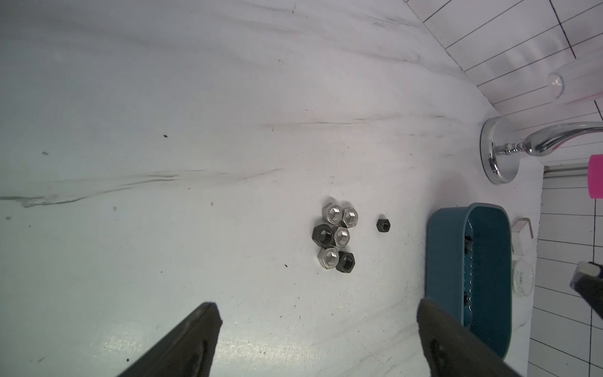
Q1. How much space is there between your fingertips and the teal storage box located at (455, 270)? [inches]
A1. around 12.2 inches

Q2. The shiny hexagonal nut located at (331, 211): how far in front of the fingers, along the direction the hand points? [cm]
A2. around 17.0 centimetres

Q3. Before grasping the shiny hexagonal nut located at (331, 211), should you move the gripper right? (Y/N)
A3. Y

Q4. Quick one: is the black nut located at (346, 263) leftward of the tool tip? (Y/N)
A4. N

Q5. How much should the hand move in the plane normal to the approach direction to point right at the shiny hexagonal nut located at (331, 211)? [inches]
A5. 1.1 inches to the right, 2.4 inches down

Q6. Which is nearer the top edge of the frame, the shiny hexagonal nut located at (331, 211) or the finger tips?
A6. the shiny hexagonal nut located at (331, 211)

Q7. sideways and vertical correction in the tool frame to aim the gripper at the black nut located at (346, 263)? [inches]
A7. 1.9 inches to the right, 4.8 inches down

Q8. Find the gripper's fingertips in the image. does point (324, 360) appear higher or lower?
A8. lower

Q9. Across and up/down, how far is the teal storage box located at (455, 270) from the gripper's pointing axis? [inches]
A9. 8.4 inches to the right, 5.9 inches down

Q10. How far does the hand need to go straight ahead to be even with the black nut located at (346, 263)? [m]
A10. around 0.146 metres

